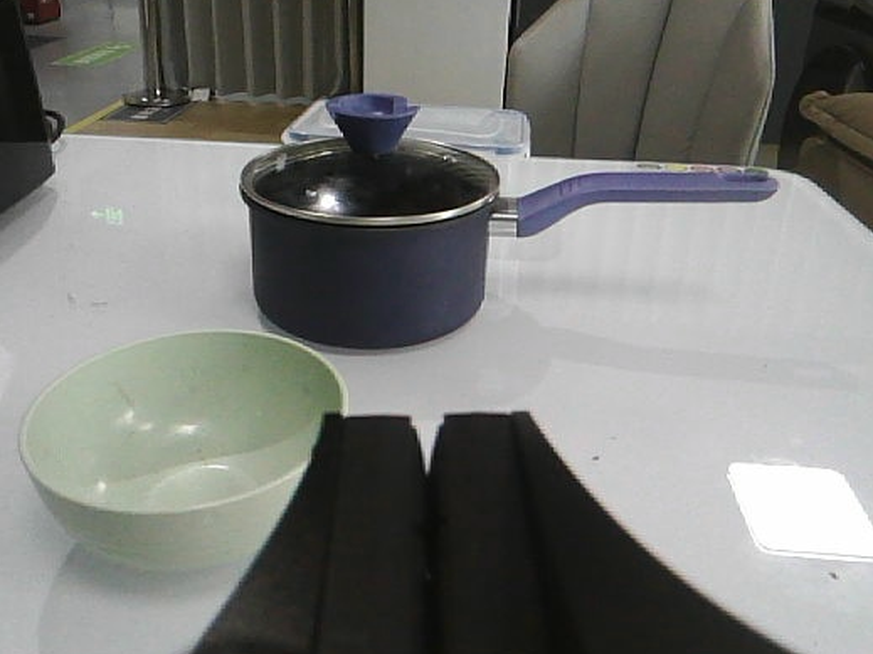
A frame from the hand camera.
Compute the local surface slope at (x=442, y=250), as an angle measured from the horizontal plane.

89 degrees

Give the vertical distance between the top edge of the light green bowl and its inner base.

0.054 metres

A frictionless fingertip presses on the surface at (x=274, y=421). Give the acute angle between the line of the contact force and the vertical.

70 degrees

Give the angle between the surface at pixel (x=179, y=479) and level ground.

1 degree

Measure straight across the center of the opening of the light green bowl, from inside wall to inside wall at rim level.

0.132 metres

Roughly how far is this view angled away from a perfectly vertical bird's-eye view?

61 degrees

